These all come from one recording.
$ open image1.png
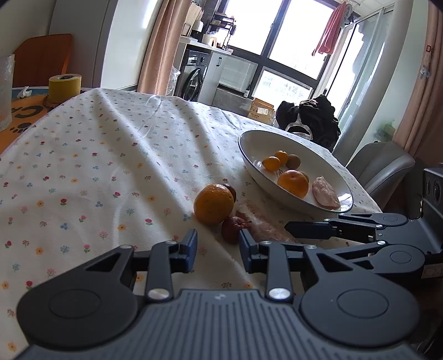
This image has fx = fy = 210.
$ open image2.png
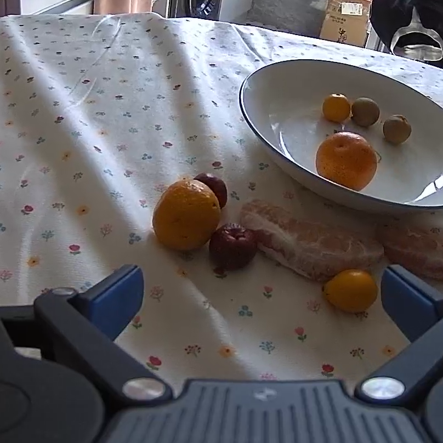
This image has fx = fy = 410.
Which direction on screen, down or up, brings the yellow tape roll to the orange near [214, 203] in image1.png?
down
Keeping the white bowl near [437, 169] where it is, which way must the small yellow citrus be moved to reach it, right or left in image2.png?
right
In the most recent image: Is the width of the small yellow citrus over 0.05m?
no
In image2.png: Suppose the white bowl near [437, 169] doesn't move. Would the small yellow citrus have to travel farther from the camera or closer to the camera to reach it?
farther
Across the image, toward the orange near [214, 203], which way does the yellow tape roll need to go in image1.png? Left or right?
right
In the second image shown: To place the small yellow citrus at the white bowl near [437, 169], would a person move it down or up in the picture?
up
